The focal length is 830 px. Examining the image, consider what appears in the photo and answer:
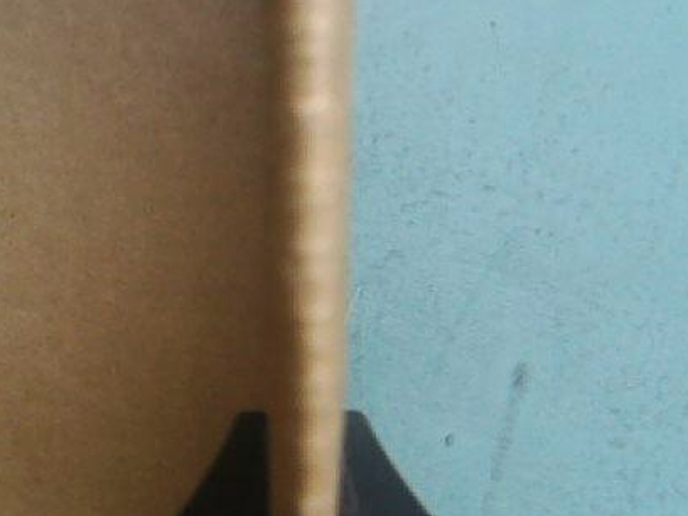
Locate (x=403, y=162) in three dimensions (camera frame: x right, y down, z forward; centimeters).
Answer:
(2.4, -3.9, 34.2)

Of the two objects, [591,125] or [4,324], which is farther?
[591,125]

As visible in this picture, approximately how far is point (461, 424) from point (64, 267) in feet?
0.681

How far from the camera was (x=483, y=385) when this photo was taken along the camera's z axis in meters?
0.335

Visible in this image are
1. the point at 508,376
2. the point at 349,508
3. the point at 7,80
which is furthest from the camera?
the point at 508,376

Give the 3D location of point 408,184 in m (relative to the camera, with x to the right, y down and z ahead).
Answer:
(0.026, -0.030, 0.341)

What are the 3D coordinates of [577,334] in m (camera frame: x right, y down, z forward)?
(0.093, 0.031, 0.342)

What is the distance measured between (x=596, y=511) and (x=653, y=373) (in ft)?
0.194

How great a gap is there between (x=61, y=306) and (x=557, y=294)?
229 mm

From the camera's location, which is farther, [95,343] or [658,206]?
[658,206]

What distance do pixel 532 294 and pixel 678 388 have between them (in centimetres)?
6.8

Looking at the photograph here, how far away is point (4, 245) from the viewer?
0.161 m

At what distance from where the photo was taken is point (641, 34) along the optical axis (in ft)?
1.190

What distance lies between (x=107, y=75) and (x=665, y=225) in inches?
10.37

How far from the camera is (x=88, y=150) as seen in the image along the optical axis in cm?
16.0

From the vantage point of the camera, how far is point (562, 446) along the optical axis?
0.335 metres

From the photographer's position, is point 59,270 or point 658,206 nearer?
point 59,270

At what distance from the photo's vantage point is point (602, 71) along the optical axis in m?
0.358

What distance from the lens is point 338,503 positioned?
0.303 ft

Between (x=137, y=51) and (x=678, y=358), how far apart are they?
0.267m

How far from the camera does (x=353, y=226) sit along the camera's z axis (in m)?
0.337

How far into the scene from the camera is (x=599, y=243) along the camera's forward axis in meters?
0.348

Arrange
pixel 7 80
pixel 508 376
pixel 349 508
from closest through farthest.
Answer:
pixel 349 508
pixel 7 80
pixel 508 376
